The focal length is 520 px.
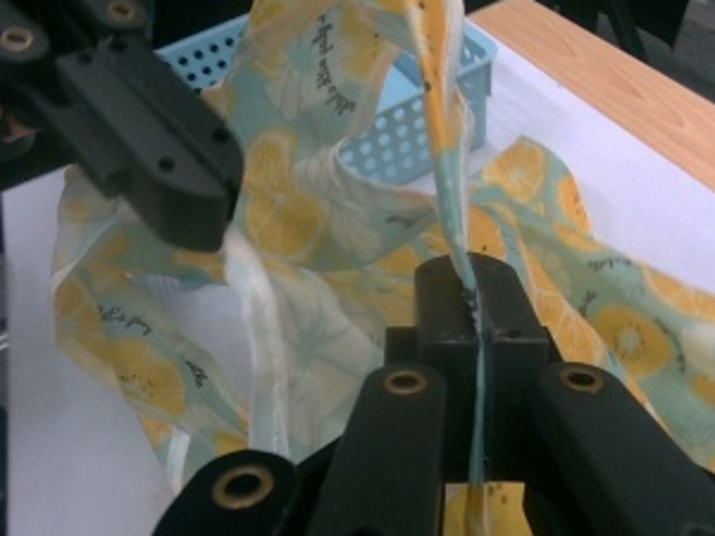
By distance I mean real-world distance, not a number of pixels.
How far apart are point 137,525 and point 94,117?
277 mm

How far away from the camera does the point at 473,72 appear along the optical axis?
36.1 centimetres

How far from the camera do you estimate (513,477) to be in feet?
0.260

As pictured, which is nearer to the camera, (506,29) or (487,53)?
(487,53)

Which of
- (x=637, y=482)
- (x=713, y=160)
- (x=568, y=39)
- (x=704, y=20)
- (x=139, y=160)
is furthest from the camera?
(x=704, y=20)

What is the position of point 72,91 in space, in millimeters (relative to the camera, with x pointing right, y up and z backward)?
(-54, 33, -104)

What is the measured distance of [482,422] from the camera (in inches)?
3.17

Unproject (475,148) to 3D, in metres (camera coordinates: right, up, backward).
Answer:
(0.099, 0.100, -0.425)

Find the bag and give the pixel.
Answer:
[446,115]

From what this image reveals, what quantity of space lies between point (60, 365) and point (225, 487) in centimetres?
38.9

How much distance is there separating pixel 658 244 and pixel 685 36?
1541 millimetres

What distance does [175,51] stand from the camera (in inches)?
18.77

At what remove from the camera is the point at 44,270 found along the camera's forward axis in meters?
0.459

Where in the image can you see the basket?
(423, 139)

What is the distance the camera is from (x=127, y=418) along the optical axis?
35.1 centimetres

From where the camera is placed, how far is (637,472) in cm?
5.2

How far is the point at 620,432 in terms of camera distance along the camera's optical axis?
5.9 cm

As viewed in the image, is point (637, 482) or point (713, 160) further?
point (713, 160)

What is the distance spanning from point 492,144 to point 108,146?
1.202 ft
